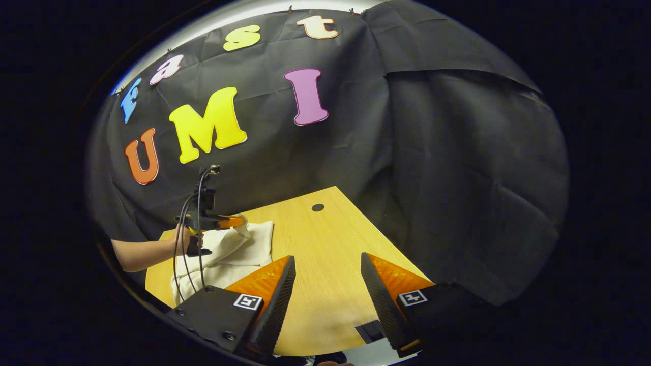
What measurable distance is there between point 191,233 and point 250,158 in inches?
18.19

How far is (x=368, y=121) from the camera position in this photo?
2.416ft

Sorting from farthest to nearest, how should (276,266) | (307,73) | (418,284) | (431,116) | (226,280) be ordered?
(307,73)
(431,116)
(226,280)
(276,266)
(418,284)

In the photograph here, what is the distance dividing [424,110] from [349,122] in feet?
1.183

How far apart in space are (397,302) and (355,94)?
0.839 metres

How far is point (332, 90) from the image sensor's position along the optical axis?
62.6cm

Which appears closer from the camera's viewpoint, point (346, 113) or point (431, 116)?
point (431, 116)

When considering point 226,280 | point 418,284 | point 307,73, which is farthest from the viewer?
point 307,73

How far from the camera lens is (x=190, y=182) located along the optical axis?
0.586 meters

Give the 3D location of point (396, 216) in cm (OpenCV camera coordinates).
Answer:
(41.9, 19.8, 89.2)

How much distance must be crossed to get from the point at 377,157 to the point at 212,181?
2.727 feet

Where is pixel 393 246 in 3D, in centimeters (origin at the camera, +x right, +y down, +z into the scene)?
(20.1, 19.8, 42.8)

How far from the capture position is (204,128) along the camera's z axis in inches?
20.31

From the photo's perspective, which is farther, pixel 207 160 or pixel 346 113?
pixel 346 113

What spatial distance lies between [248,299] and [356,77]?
90.0 cm

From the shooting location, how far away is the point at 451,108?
1.244 ft

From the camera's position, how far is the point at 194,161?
557 millimetres

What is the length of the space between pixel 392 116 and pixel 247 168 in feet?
2.492

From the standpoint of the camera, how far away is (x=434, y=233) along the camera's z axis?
0.616m

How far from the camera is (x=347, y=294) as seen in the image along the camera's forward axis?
304 millimetres

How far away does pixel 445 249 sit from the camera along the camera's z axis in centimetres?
54.5

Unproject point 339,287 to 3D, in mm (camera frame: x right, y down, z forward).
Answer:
(33, 276, 328)

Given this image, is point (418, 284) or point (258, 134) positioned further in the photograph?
point (258, 134)
